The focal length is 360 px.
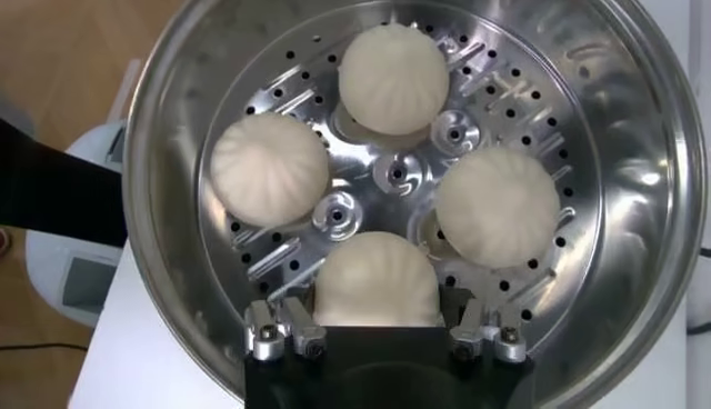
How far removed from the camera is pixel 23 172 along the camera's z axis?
0.64 m

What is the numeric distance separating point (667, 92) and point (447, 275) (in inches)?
6.12

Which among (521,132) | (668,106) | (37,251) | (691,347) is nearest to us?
(668,106)

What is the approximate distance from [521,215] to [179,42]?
220 mm

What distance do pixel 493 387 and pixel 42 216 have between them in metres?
0.86

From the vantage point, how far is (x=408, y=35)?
0.765 feet

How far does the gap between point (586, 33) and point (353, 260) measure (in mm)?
196

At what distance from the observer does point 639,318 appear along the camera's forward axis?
0.526 feet

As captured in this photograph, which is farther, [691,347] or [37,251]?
[37,251]

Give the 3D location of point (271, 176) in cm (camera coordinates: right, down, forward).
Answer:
(-5.2, -1.8, 21.6)

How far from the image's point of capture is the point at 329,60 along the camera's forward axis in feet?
0.92

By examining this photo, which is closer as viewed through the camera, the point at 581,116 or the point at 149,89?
the point at 149,89

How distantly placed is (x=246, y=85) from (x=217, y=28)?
5.0 cm

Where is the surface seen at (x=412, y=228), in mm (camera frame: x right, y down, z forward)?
(36, 15, 250)

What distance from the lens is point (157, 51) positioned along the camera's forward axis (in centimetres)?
20.6

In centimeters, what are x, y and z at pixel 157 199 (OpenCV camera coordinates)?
(-11.4, -0.4, 20.5)

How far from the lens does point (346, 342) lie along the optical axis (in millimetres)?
153

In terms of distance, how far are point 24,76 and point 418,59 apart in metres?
1.70

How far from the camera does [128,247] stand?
0.40 meters

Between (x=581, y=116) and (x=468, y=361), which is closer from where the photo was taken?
(x=468, y=361)

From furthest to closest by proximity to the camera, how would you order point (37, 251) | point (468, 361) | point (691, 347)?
point (37, 251), point (691, 347), point (468, 361)

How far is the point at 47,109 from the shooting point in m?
1.28

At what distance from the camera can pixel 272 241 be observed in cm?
25.3
